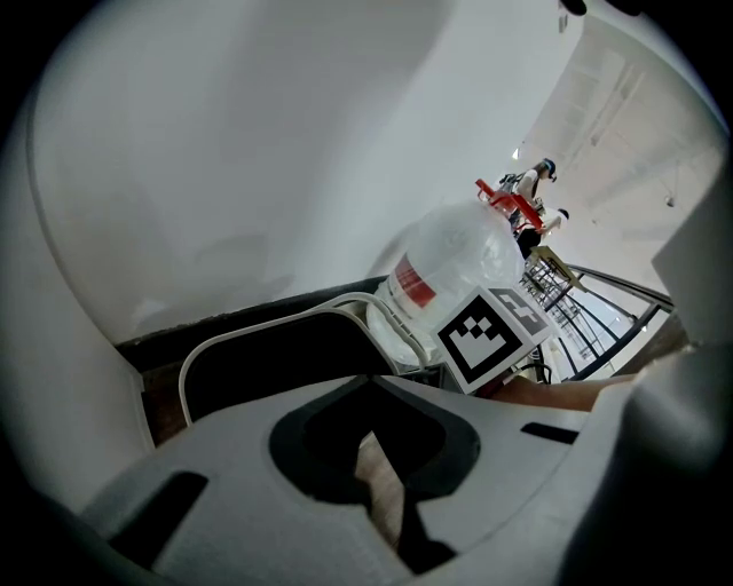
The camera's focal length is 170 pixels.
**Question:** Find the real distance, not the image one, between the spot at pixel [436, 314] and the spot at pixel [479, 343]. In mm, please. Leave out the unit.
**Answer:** 276

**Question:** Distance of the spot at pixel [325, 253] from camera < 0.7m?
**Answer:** yep

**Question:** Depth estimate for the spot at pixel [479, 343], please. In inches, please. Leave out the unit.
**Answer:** 5.0

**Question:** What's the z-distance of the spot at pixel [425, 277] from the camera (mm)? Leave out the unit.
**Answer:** 381

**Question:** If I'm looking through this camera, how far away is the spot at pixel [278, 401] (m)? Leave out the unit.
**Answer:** 0.072

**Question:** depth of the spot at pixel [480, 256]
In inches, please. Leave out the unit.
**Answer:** 12.3

